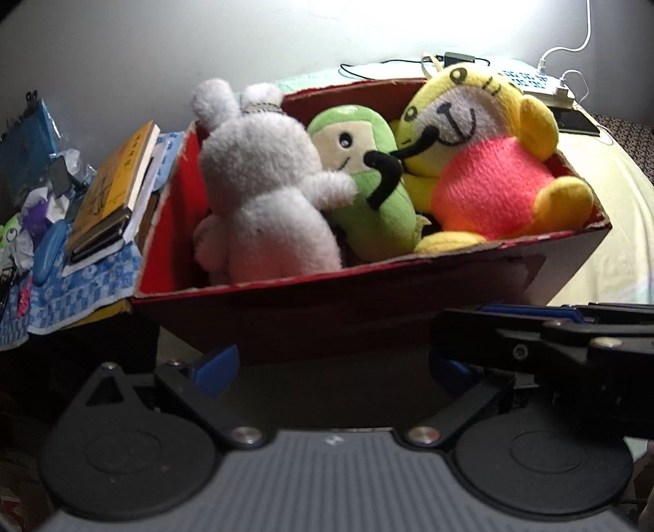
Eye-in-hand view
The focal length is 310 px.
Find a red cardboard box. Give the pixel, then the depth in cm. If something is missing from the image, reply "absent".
(368, 311), 17.3 centimeters
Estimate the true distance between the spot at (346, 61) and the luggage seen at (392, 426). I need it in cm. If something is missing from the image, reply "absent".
absent
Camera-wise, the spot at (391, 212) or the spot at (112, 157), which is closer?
the spot at (391, 212)
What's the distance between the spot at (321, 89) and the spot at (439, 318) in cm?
22.7 centimeters
